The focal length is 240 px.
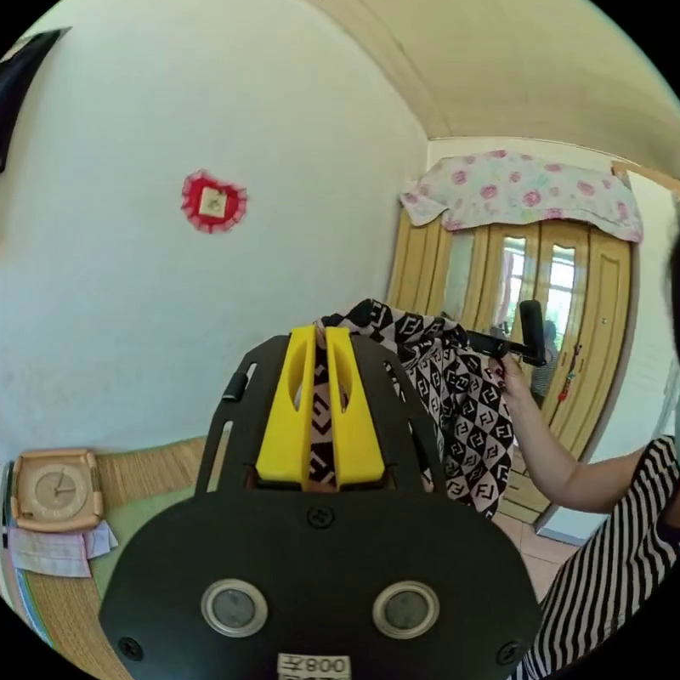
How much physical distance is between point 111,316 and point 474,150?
2942 millimetres

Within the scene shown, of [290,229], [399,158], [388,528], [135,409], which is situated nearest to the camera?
[388,528]

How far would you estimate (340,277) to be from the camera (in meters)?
1.52

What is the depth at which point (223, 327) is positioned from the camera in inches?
38.88

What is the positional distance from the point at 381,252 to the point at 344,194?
1.937 ft

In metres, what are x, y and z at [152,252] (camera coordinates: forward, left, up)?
(0.669, 0.678, 0.321)

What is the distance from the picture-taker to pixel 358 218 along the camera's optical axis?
149.1 cm

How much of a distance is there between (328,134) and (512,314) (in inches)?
64.74

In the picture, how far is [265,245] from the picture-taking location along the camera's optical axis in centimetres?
104.1

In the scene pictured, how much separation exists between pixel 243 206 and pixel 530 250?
1806mm

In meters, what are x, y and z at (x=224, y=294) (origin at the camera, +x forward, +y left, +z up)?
(0.951, 0.498, 0.197)

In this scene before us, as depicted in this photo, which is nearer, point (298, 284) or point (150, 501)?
point (150, 501)

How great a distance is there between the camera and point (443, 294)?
1702 millimetres

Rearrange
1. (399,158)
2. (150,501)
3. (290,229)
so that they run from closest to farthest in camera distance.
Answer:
1. (150,501)
2. (290,229)
3. (399,158)

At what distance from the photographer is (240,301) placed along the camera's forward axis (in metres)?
1.02

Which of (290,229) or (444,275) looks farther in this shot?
(444,275)

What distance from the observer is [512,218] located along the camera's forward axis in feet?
4.13

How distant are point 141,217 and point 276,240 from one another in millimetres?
627

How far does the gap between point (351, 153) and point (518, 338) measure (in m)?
1.65

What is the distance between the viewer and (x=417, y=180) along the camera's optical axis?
1.91 meters

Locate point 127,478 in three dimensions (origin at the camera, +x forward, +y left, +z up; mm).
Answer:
(552, 745, -503)

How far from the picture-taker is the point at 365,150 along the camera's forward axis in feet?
4.42

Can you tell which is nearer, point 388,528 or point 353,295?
point 388,528
